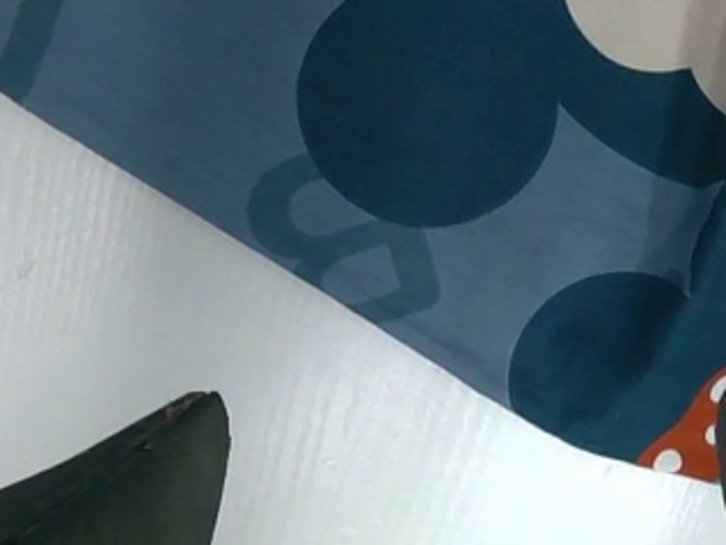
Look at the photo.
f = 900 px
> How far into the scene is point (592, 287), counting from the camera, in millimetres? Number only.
266
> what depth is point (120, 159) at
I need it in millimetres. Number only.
259
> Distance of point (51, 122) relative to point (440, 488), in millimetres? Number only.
158
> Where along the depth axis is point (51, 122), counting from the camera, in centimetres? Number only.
25.8
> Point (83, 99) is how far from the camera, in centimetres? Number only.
25.5
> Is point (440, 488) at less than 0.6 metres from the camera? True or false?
true
